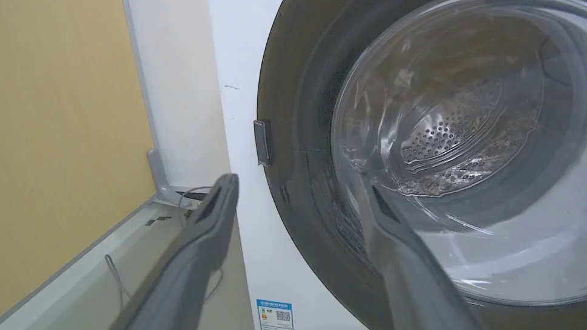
Q1. If I'm looking through this camera, how far away is the spot at 483,221?
A1. In camera coordinates, the spot at 483,221 has a depth of 421 mm.

Q2. I want to know how far the spot at 577,174 is from the camera.
A2. The camera is separated from the spot at 577,174 by 367 mm.

Q3. Is the spot at 210,121 nearer the camera than the spot at 62,113 is? (Y/N)
A3. N

Q4. Estimate depth: the spot at 57,272.
A4. Along the camera's viewing axis, the spot at 57,272 is 768 mm out.

Q5. Give me the direct distance from the spot at 483,221 to the spot at 62,113.
A5. The distance separating the spot at 483,221 and the spot at 62,113 is roughly 948 mm.

Q6. What's the depth of the spot at 511,20 in this frame?
A6. The distance between the lens and the spot at 511,20 is 311 mm.

Q7. How far back from the lens is the spot at 273,169?
A7. The camera sees the spot at 273,169 at a depth of 399 mm.

Q8. Judging from the image, how far is the spot at 273,169 from the spot at 57,272?
A8. Going straight from the spot at 273,169 to the spot at 57,272 covers 747 mm.

